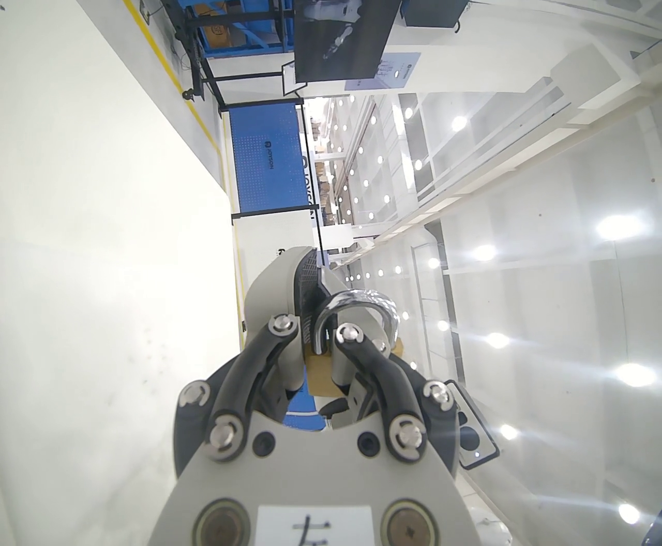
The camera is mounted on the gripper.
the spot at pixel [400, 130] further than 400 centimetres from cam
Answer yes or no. Yes
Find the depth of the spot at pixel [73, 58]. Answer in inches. 7.0 inches
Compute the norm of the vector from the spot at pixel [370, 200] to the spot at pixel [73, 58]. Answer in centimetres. 1077.1 centimetres
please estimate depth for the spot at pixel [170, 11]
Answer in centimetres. 149.3 centimetres
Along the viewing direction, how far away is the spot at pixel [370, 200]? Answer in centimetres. 1031.7 centimetres
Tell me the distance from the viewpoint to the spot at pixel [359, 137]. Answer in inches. 392.1 inches
